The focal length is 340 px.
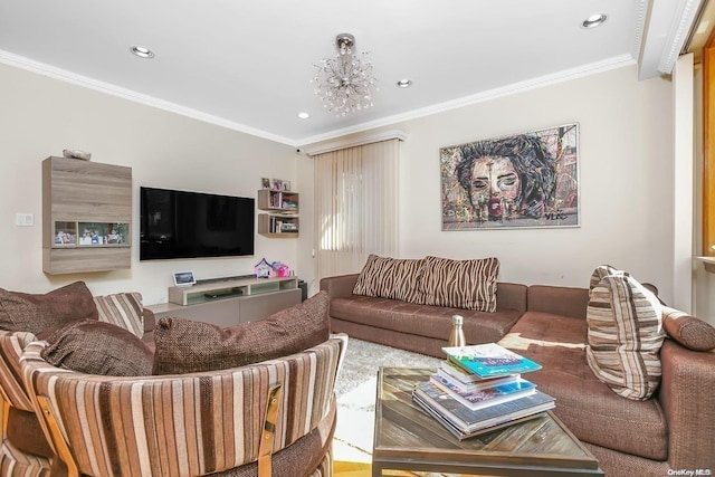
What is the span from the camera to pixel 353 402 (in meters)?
2.15

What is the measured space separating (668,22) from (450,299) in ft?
7.88

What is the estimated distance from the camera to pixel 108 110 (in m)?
3.29

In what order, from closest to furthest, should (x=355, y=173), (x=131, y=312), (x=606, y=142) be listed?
1. (x=131, y=312)
2. (x=606, y=142)
3. (x=355, y=173)

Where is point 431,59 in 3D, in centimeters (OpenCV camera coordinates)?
(63, -151, 287)

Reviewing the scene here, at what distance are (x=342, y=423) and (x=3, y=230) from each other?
3070 millimetres

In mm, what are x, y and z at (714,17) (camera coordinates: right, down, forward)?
(2138, -1325, 2041)

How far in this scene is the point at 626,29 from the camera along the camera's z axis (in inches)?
96.8

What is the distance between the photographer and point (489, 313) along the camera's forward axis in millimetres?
2910

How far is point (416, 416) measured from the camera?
1.15 meters

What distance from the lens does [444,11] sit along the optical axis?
226 cm

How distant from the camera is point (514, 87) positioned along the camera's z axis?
11.0 ft

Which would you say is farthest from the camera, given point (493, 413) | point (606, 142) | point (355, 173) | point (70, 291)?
point (355, 173)

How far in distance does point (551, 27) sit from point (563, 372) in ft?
7.68

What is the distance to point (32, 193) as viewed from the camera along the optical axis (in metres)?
2.87

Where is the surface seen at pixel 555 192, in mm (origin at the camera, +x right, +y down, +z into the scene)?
(1839, -425, 3160)

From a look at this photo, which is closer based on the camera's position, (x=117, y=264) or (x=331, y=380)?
(x=331, y=380)

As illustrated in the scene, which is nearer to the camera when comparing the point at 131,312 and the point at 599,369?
the point at 599,369

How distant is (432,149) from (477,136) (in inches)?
20.3

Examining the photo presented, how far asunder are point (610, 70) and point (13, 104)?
196 inches

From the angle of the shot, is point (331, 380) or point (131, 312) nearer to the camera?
point (331, 380)

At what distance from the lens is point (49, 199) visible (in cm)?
278

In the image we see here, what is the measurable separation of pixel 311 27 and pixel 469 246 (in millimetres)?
2546
